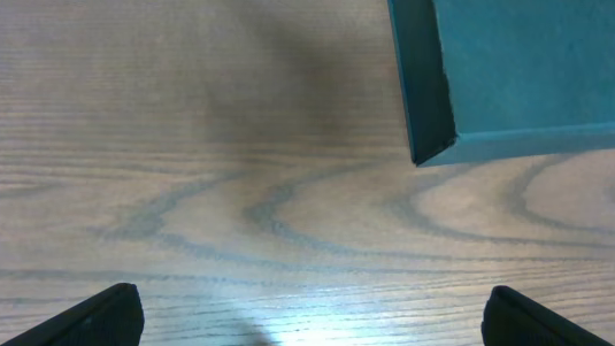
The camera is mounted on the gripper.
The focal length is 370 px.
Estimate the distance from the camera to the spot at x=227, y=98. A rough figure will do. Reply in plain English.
Its depth is about 0.31m.
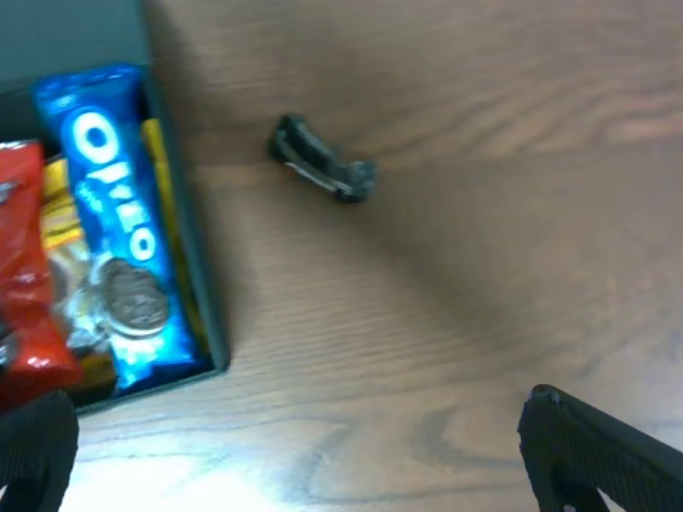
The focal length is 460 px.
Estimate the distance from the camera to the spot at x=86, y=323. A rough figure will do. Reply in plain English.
Its depth is about 0.26m.
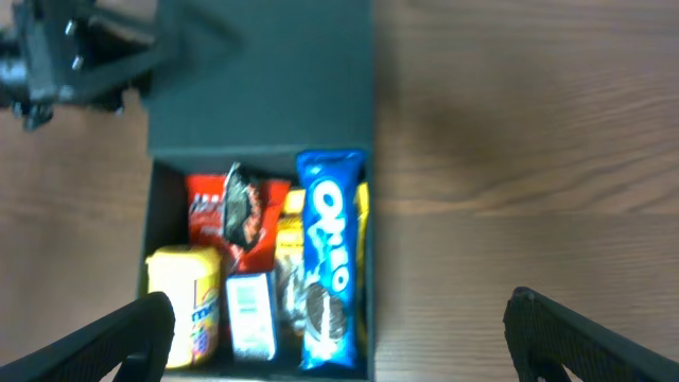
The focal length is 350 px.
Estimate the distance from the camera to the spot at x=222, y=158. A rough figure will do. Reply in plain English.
Its depth is about 0.31m.
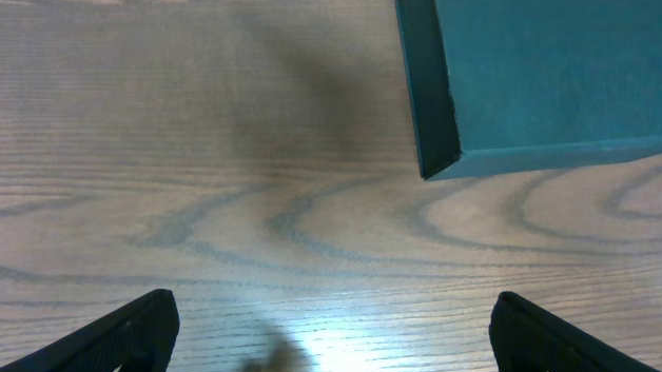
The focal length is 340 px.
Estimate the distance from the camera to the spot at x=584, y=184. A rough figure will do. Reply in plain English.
Its depth is about 0.32m.
